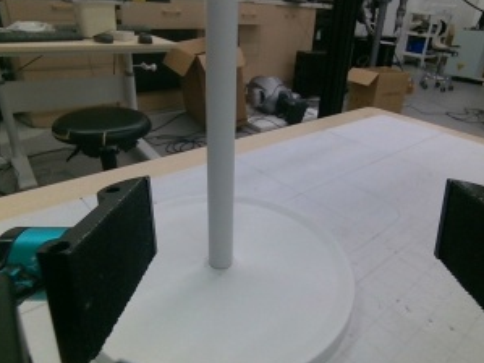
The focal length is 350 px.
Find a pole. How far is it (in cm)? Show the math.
Location: (220, 122)
Opposite edges: (206, 126), (235, 126)
Size in the image = 235 − 206 = 29 px
Physical size ≈ 1.8 cm
Depth = focal length × physical size ÷ size in the image = 350 × 1.8 ÷ 29 = 21.7 cm
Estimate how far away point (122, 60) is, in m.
2.034
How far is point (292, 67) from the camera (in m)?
3.678
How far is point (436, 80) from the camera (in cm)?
455.9
